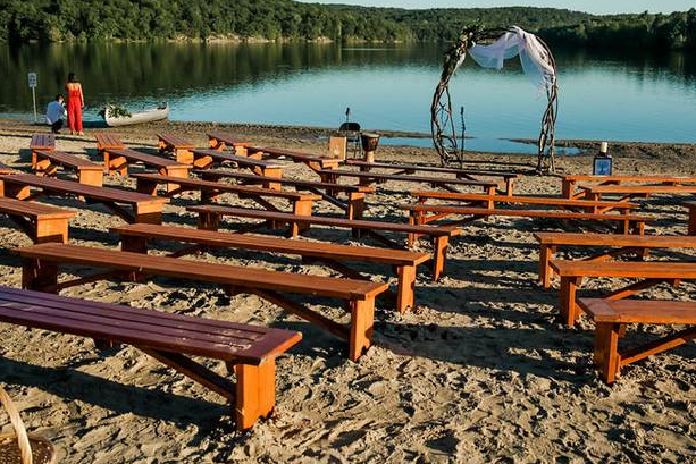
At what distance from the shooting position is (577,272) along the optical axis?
198 inches

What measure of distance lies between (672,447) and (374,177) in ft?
19.1

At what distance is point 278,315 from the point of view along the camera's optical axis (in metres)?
5.43

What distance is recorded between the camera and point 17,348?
4841 mm

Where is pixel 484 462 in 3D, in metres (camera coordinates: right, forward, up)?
(0.71, 3.39, -1.19)

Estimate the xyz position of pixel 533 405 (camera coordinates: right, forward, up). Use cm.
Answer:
(115, 396, -107)

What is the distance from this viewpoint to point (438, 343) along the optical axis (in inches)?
193

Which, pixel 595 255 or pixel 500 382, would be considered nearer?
pixel 500 382

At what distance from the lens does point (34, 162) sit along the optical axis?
1091 centimetres

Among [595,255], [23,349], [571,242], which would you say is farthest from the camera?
[595,255]

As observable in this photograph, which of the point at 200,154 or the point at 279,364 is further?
the point at 200,154

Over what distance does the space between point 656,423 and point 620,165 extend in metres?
12.8

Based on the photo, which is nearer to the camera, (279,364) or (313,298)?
(279,364)

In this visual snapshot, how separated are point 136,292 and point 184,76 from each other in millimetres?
43264

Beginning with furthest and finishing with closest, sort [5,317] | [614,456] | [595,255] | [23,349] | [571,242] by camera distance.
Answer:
[595,255] > [571,242] > [23,349] > [5,317] > [614,456]

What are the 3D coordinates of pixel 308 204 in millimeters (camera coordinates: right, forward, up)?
(-440, 7509, 321)

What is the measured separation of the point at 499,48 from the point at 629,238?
292 inches

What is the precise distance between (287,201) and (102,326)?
238 inches

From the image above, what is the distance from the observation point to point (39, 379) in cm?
438

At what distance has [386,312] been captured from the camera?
5.43 meters

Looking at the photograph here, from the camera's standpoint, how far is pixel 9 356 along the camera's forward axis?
15.5 feet

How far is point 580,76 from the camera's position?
54.5 metres

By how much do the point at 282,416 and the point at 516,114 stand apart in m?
29.0
